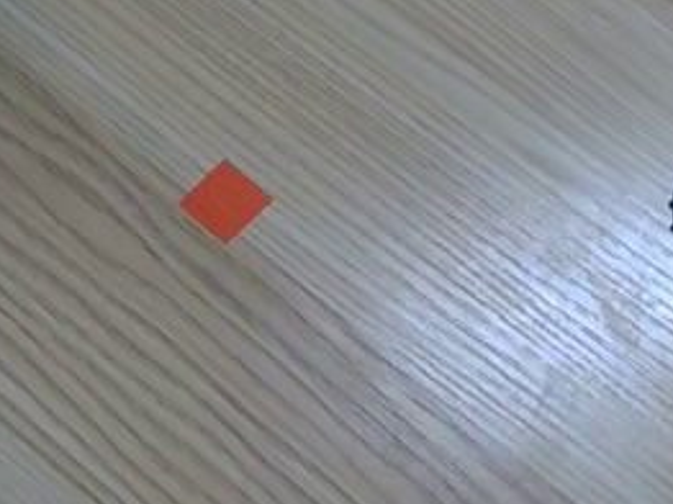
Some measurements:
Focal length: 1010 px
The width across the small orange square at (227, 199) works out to 0.020 metres.
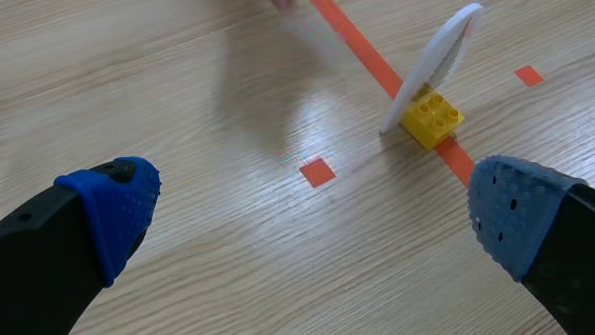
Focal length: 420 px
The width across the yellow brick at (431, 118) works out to 0.034 metres.
